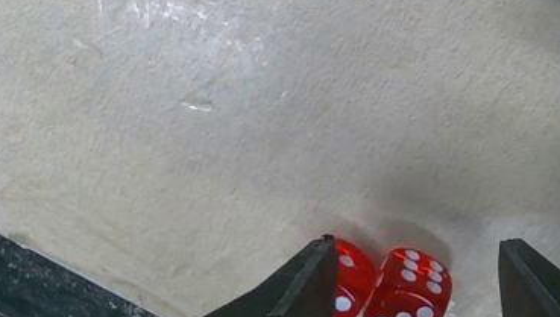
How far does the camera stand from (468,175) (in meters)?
0.160

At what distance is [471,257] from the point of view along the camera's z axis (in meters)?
0.168

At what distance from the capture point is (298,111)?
6.54 inches

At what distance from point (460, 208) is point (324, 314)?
5.5 centimetres

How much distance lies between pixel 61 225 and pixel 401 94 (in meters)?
0.101

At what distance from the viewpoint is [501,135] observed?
15.3cm

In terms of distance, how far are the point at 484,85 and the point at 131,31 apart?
87 mm

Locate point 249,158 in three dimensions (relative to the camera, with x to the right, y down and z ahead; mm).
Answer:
(-7, 0, 175)

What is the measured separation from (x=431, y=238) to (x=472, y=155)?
2.6 centimetres

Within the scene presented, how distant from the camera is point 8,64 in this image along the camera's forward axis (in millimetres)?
184

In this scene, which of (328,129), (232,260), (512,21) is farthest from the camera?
(232,260)

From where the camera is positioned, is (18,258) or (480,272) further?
(18,258)

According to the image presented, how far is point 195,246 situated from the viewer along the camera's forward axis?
0.623 ft

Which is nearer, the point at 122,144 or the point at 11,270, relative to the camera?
the point at 122,144

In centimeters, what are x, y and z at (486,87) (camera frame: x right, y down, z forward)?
(4.9, -1.7, 15.0)

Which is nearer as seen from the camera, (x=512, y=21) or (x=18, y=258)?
(x=512, y=21)

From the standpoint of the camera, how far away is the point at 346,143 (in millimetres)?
166

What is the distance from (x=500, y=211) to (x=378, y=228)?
0.032 meters

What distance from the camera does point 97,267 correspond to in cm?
20.1

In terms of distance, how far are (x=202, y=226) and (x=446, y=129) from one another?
0.233 feet

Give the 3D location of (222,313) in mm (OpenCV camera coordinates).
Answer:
(-8, 22, 102)

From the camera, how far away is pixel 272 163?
0.174m

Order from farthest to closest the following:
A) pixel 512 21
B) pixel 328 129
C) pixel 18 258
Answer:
pixel 18 258 > pixel 328 129 > pixel 512 21
